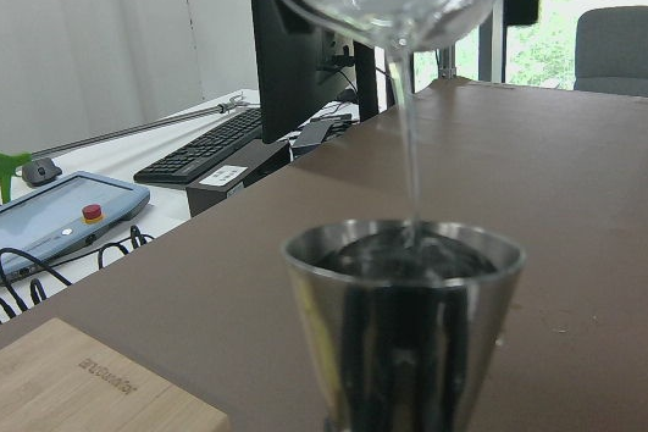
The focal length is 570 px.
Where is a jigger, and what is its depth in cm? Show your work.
Position in the image: (402, 347)
Edges: (304, 326), (499, 326)
Size in the image = 499 - 304 = 195 px
Real size ~ 3.6 cm
Distance = focal length * real size / size in the image = 570 * 3.6 / 195 = 10.5 cm
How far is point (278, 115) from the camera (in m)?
0.94
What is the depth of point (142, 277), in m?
0.65
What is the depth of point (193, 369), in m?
0.50
